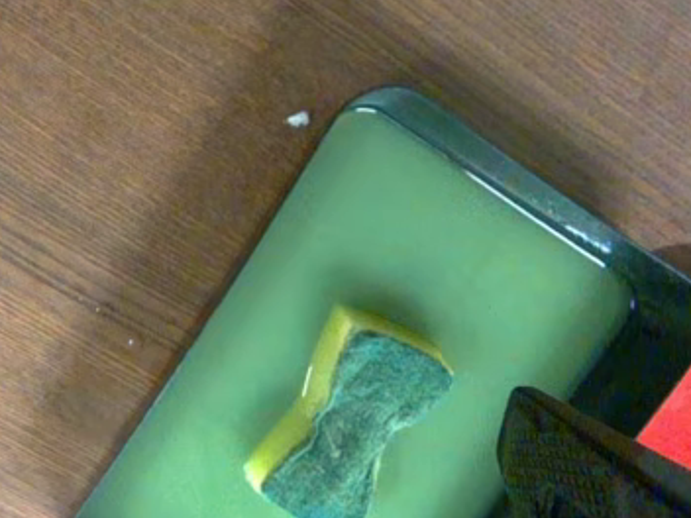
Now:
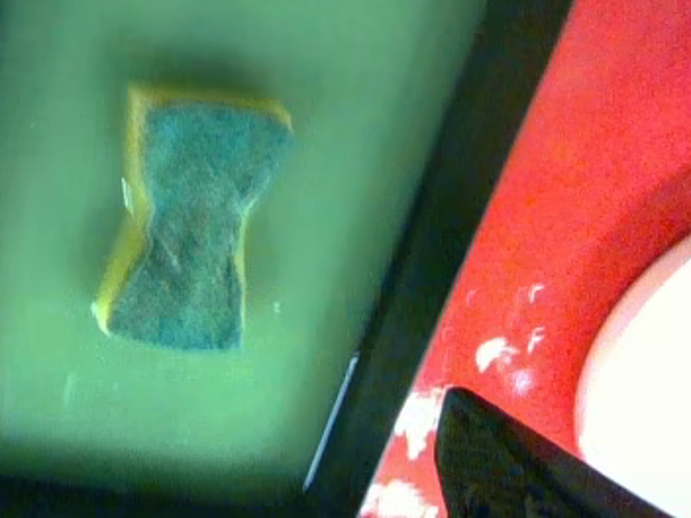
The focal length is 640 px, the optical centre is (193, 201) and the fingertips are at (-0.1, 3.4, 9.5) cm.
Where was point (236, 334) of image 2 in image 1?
out of view
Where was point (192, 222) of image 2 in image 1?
[360, 428]
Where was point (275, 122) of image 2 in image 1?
[444, 373]
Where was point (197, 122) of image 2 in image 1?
[389, 355]
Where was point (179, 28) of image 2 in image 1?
[387, 273]
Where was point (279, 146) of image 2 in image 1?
[442, 392]
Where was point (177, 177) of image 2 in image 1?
[359, 390]
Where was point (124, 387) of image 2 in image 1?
out of view
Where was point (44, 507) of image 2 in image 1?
out of view
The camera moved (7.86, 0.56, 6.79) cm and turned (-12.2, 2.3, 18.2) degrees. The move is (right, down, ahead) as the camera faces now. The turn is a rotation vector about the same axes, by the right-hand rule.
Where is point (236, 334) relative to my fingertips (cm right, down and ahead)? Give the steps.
In image 1: out of view, so can't triangulate
Estimated depth ≈ 24.2 cm
Right of the camera = (x - centre x) * depth / focal length = (236 - 193) * 24.2 / 640 = 1.6 cm
Down from the camera = (y - centre y) * depth / focal length = (334 - 201) * 24.2 / 640 = 5.0 cm
Offset = (right, down, depth) - fingertips = (1.6, 5.0, 24.2) - (-0.1, 3.4, 9.5) = (1.7, 1.6, 14.7) cm
Between the fingers? no
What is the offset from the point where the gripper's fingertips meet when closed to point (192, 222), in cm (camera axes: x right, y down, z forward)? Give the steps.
In image 1: (360, 428)
Lens distortion: small
Without the rotation = (360, 428) rotated by (12.2, -2.3, -18.2) degrees = (365, 229)
Disparity in x = 365 - 192 = 173 px
Pixels from centre = 365 - 193 = 172 px
Depth = (focal length * move right - pixels from centre * move ahead) / disparity = (640 * 7.86 - 172 * 6.79) / 173 = (5030.4 - 1167.88) / 173 = 3862.52 / 173 = 22.3 cm
Right of the camera = (x - centre x) * depth / focal length = (192 - 193) * 22.3 / 640 = 0.0 cm
Down from the camera = (y - centre y) * depth / focal length = (222 - 201) * 22.3 / 640 = 0.7 cm
Offset = (right, down, depth) - fingertips = (0.0, 0.7, 22.3) - (-0.1, 3.4, 9.5) = (0.1, -2.7, 12.8) cm
Between the fingers? no
